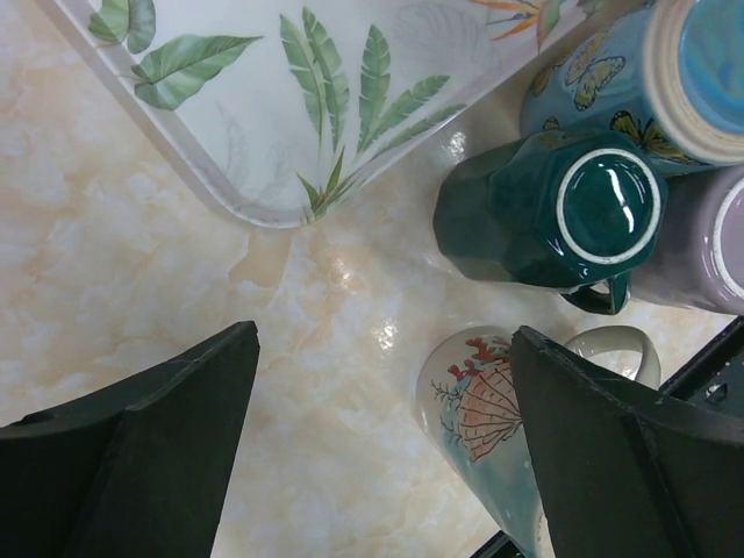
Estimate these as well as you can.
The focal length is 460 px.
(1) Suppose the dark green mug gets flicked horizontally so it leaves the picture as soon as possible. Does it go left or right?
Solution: right
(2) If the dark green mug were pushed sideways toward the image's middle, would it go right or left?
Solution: left
